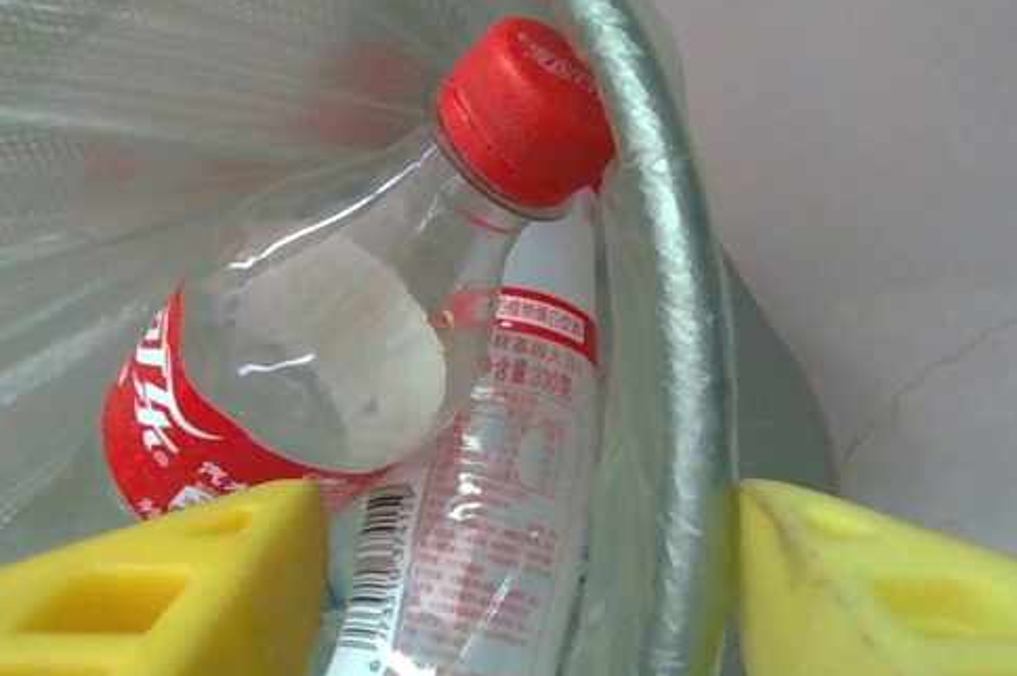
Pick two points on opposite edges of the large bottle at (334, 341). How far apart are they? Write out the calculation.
Physical span ~ 6.0 cm
Edge pixels: (211, 249), (445, 423)
Span in pixels = sqrt((445 - 211)**2 + (423 - 249)**2) = 292 px
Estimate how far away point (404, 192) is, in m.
0.148
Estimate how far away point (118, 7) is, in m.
0.227
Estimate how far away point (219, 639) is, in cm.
6.3
